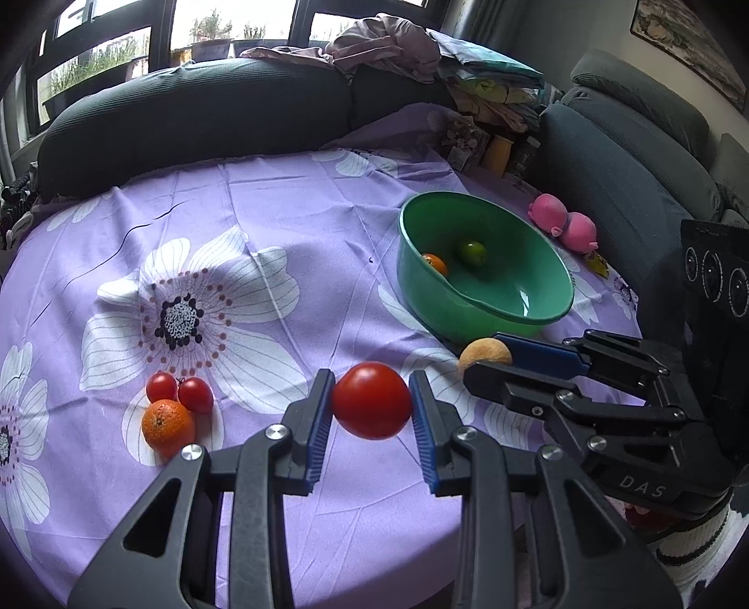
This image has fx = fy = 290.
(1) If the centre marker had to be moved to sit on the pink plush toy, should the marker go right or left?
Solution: Right
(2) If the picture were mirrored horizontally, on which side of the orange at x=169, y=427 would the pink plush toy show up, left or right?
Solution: Left
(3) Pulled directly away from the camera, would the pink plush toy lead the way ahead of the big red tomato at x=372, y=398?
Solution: Yes
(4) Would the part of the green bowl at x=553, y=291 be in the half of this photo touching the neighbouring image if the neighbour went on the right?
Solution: Yes
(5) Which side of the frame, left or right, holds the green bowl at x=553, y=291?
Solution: Right
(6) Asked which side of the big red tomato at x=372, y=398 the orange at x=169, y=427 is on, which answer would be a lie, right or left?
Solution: Right
